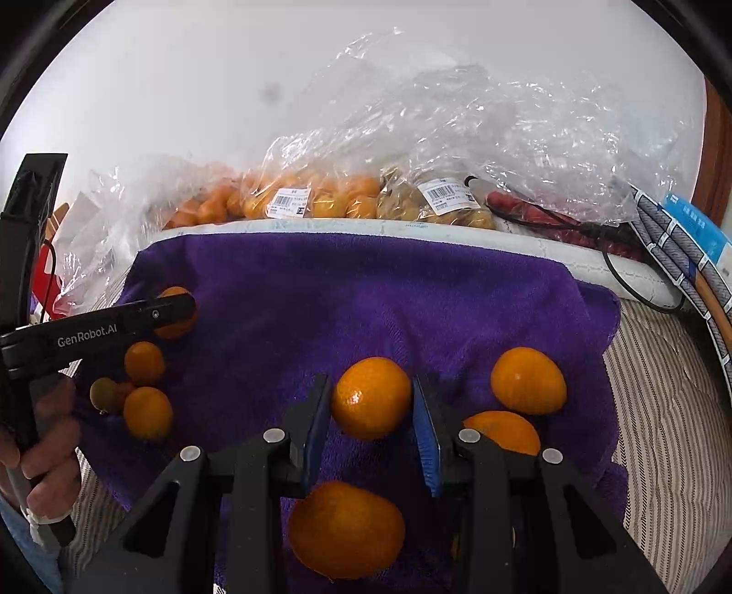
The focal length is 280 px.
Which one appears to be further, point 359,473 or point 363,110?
point 363,110

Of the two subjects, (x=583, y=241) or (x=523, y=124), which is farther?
(x=523, y=124)

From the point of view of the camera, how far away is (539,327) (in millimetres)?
142

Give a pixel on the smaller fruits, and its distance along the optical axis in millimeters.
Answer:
(143, 393), 116 millimeters

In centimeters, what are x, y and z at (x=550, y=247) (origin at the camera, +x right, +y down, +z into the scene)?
(13.4, -4.7, 17.8)

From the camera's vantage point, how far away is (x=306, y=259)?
0.668 feet

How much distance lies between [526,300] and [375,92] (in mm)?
275

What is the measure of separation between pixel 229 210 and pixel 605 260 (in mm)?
404

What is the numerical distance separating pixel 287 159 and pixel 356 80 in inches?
5.10

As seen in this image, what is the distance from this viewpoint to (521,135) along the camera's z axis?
0.222 m

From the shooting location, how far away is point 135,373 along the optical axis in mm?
133

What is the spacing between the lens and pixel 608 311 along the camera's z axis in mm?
142

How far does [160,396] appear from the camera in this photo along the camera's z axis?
0.123 metres

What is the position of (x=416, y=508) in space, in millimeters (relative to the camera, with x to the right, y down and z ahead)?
(19, 84, 97)

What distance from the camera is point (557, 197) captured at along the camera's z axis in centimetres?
18.8

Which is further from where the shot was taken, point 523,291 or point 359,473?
point 523,291

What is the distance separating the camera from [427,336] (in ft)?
0.527

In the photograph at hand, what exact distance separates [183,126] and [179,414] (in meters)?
0.426

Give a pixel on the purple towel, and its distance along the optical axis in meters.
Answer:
[366, 292], 0.190 meters
